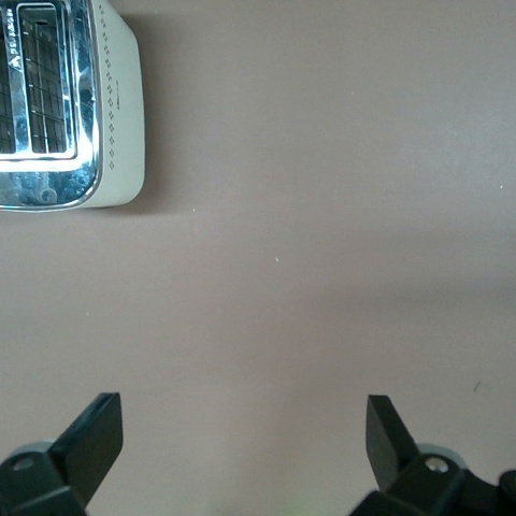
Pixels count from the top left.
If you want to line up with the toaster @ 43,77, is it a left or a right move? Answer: Left, I think.
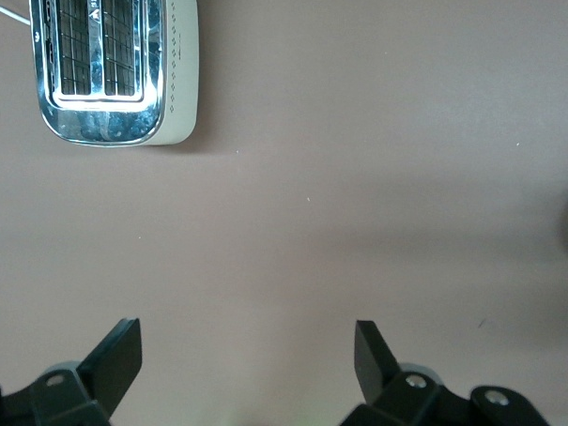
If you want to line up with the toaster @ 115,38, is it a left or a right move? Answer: Left, I think.
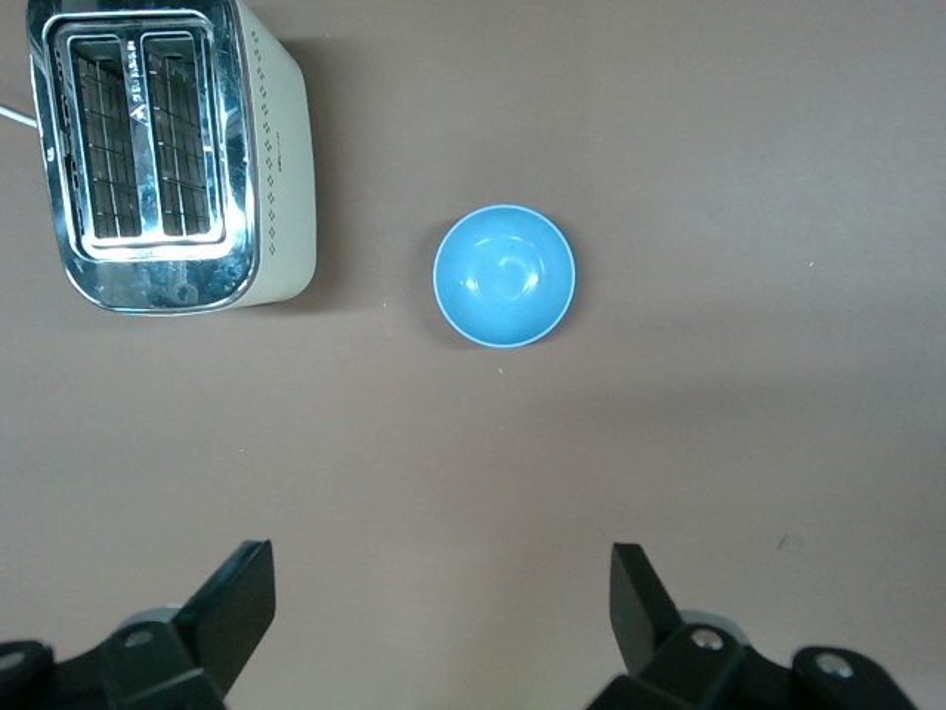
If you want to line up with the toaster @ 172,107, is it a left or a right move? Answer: Left, I think.
